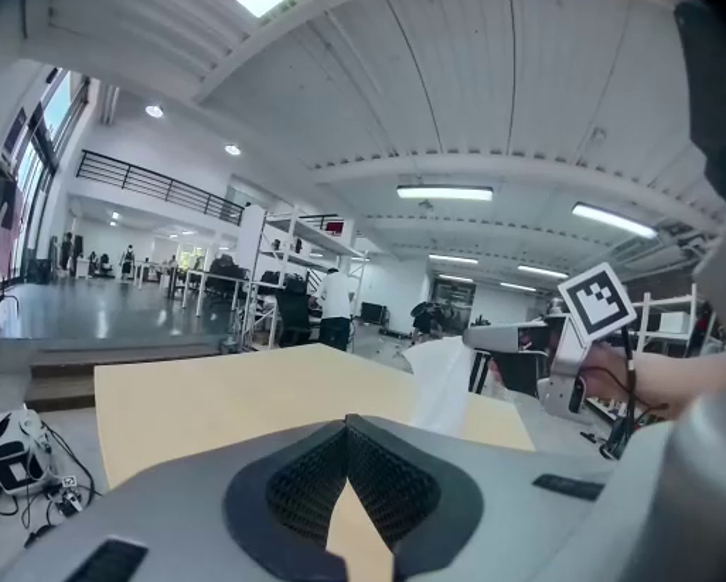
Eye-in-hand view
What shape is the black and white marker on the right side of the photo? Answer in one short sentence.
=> The marker is square.
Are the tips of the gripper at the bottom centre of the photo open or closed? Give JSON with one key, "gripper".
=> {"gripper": "closed"}
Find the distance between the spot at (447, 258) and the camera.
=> about 493 centimetres
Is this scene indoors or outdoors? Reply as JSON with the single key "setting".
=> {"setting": "indoors"}
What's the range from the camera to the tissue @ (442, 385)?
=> about 26 centimetres
